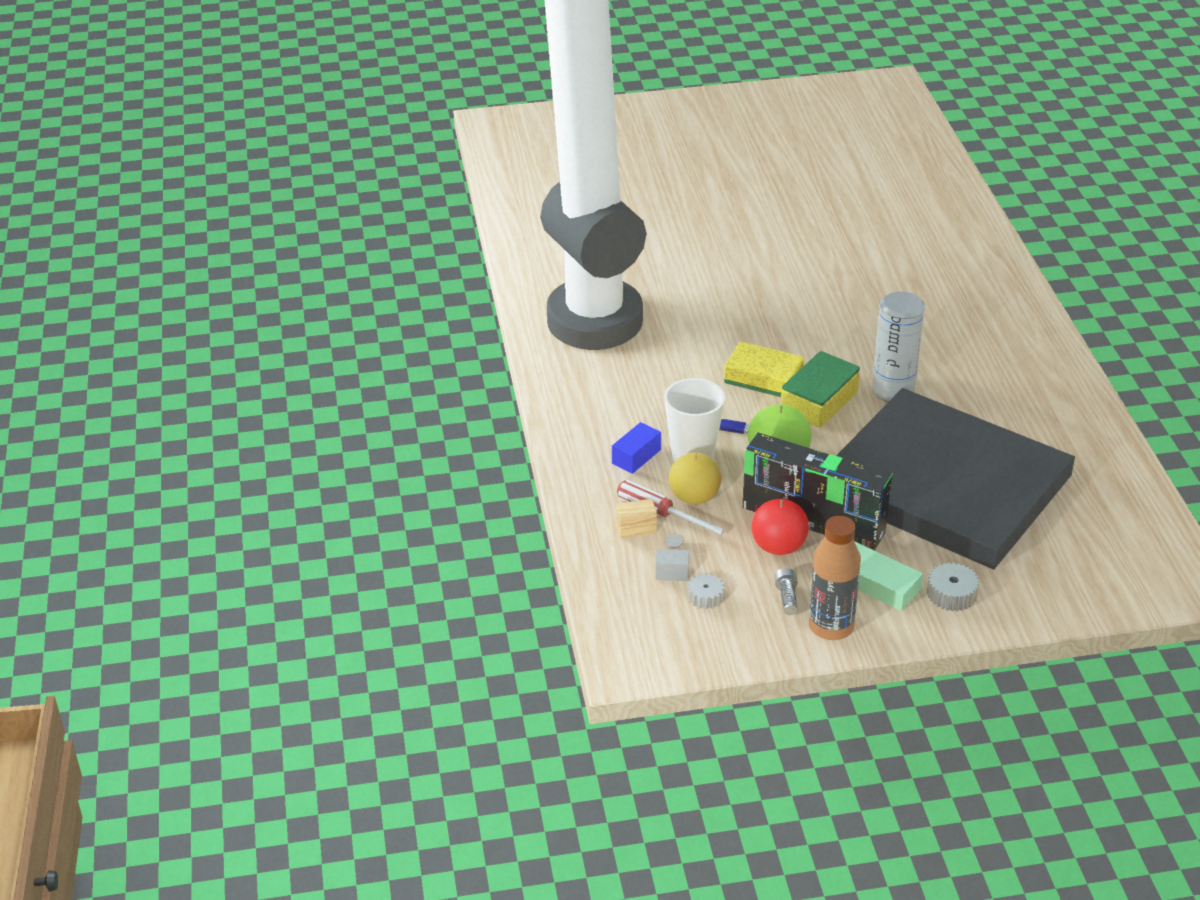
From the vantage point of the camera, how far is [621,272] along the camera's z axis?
2375 millimetres

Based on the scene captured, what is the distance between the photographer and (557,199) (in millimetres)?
2364

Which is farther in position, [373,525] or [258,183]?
[258,183]

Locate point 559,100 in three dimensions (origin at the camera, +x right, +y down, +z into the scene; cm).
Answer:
(-4.7, -40.7, 223.4)

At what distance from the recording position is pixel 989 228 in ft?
8.63

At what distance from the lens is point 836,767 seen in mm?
3056

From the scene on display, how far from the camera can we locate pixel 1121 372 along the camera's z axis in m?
3.84

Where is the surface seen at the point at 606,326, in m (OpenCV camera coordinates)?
(0.008, -0.155, 2.407)

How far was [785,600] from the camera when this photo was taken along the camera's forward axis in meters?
2.05

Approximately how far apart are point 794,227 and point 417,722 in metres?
1.07

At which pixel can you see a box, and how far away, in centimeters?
(817, 486), 211.5 centimeters

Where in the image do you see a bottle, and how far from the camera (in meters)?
(835, 581), 1.972 meters

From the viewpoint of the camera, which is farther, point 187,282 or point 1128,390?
point 187,282

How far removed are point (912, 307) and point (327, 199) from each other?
237.9 centimetres

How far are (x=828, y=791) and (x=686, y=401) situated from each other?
39.73 inches

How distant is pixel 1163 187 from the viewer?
437.3 cm

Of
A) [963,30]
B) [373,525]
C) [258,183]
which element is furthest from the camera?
[963,30]

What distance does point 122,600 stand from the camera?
11.072 feet

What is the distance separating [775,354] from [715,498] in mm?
253
